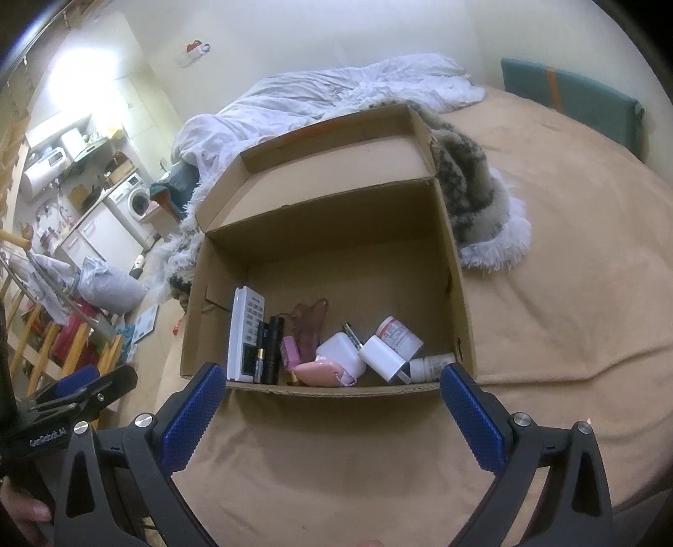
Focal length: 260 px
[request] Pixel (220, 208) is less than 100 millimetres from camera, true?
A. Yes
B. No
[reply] B. No
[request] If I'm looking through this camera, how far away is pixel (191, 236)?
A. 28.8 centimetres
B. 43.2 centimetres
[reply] B. 43.2 centimetres
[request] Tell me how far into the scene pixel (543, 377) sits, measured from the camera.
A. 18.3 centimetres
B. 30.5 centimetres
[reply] A. 18.3 centimetres
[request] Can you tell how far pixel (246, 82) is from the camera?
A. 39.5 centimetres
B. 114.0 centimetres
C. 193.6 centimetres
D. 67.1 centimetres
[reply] B. 114.0 centimetres
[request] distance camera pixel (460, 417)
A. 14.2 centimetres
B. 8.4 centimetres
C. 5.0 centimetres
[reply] B. 8.4 centimetres
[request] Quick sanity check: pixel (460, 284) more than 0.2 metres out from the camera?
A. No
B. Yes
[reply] A. No
